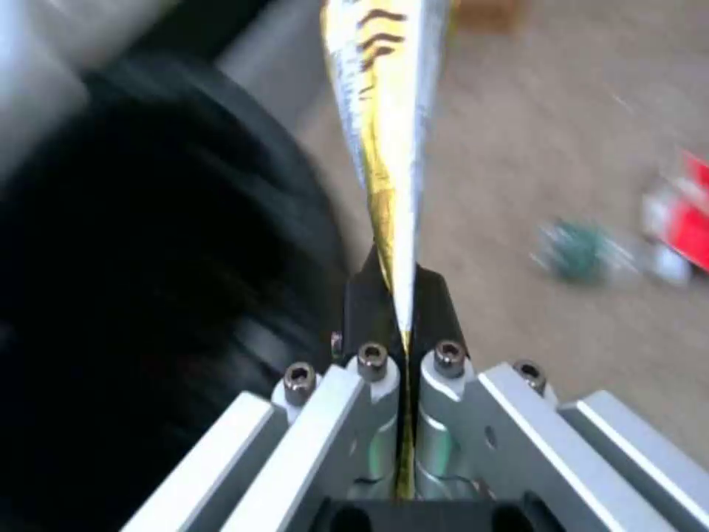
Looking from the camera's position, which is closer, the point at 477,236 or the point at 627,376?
the point at 627,376

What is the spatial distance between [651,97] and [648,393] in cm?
48.7

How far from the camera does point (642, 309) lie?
506 mm

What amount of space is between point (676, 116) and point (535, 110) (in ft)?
0.79

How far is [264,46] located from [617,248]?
2.312ft

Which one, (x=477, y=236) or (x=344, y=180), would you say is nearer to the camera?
(x=477, y=236)

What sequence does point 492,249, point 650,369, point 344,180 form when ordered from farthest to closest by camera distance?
point 344,180 > point 492,249 > point 650,369

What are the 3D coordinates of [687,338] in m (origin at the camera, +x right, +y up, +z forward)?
(0.441, -0.071, 0.473)

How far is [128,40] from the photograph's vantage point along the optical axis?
1.786ft

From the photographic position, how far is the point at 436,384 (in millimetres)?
88

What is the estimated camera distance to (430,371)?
0.298 feet

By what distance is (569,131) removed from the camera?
0.71 metres

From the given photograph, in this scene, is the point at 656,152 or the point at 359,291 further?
the point at 656,152

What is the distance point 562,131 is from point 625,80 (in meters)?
0.17

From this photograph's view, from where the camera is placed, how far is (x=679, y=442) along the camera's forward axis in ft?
1.38

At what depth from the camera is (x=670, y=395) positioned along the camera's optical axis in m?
0.45

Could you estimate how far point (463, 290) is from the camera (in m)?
0.59

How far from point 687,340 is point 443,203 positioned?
1.253ft

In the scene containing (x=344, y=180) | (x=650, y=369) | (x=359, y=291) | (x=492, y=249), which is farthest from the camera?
(x=344, y=180)

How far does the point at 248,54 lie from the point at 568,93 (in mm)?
651

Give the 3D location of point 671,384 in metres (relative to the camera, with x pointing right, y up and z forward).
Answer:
(0.402, -0.111, 0.452)

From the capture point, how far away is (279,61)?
0.77 metres

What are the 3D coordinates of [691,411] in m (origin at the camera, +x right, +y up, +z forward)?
(0.409, -0.131, 0.433)
